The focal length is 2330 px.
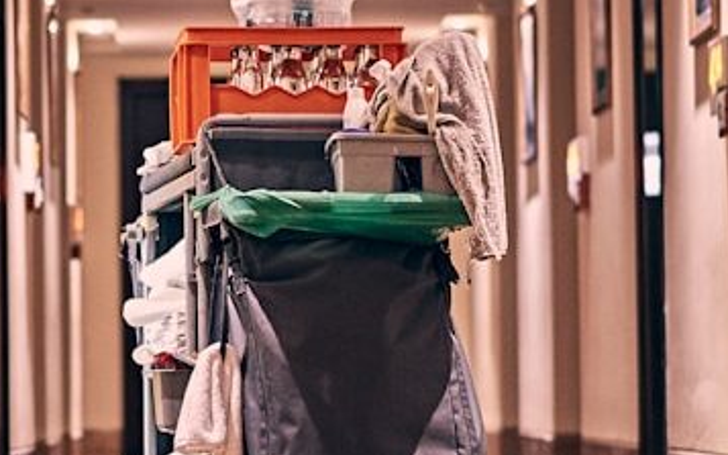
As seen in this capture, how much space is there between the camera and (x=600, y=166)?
1032 centimetres

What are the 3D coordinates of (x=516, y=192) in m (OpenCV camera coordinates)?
(0.88, -0.20, 13.57)

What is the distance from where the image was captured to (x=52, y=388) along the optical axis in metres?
12.4

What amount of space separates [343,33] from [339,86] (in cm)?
15

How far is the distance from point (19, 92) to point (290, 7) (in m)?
3.62

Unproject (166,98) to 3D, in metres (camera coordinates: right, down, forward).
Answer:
(-1.37, -0.89, 16.17)

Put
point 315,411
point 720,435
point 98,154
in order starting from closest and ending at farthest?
point 315,411
point 720,435
point 98,154

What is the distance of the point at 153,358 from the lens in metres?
6.09

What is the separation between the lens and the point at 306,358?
5.41 meters

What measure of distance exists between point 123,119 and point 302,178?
10.4 metres

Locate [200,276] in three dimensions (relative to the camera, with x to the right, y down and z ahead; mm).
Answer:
(-404, 121, 5760)

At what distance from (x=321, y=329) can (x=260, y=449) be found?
0.32 meters

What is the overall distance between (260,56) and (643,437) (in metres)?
3.52

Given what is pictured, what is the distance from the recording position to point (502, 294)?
13883 mm

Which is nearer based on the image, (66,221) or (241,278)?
(241,278)

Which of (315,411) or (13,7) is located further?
(13,7)

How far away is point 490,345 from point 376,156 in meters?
8.93

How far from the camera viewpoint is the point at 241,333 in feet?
17.9

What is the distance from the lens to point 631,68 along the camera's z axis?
9577mm

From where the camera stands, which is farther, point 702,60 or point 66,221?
point 66,221

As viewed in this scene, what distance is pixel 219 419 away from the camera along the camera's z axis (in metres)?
5.40

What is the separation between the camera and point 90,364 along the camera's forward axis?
628 inches

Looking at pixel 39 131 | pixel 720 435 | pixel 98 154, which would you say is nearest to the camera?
pixel 720 435
